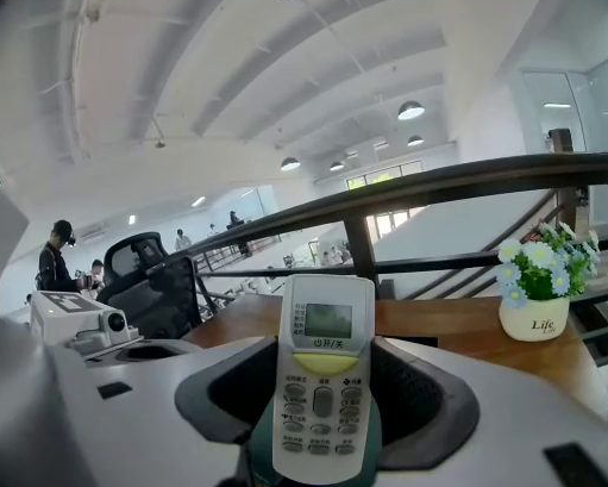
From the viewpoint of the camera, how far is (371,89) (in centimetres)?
304.1

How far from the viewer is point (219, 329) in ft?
1.79

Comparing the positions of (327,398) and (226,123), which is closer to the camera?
(327,398)

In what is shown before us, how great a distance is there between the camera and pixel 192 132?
139.04 inches

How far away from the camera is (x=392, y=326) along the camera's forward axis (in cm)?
32.5

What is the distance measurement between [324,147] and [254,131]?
6.888 feet

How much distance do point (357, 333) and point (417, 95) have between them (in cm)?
515.9

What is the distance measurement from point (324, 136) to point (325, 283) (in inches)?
220.48

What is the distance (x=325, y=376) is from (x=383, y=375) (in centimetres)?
3.4

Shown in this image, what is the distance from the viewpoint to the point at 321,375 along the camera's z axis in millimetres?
90

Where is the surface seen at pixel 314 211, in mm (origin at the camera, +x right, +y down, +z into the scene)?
(31, -94, 525)

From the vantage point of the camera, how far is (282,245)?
5.22 m

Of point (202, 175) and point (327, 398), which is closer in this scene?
point (327, 398)

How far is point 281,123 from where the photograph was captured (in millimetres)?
4072

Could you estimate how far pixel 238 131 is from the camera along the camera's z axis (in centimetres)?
405.4

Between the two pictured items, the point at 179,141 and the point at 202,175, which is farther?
the point at 202,175

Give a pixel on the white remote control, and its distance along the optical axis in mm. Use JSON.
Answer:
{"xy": [323, 381], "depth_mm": 89}

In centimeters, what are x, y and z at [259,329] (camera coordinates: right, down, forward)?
(-12.9, 24.3, 48.3)
